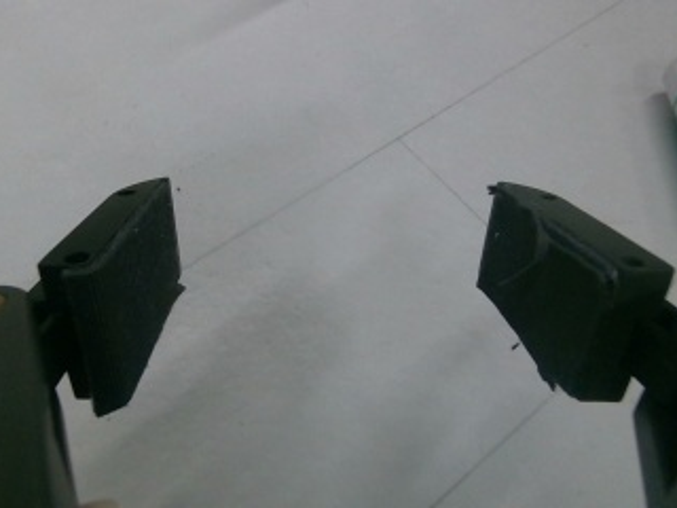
If I'm looking through this camera, how far away is pixel [506, 77]? About 0.184 metres.
If I'm looking through this camera, how far away is pixel [72, 166]? About 0.154 metres.
If I'm looking through this camera, how far away is pixel [582, 39]? About 0.195 metres.
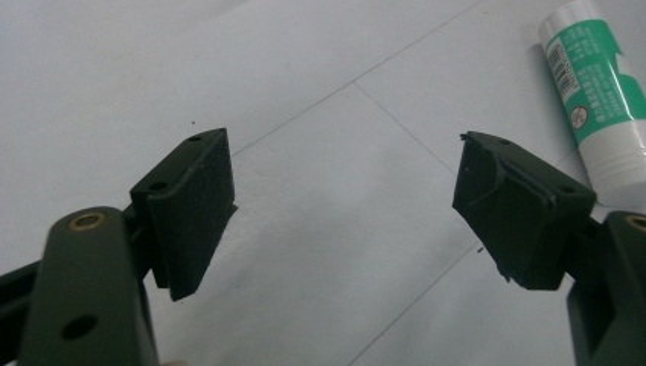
If I'm looking through this camera, how far away is pixel [396, 23]? About 0.183 metres.
If I'm looking through this camera, how far away is the stick @ [598, 98]? About 0.133 metres.
If I'm looking through this camera, how far away is pixel [11, 138]? About 0.150 metres.
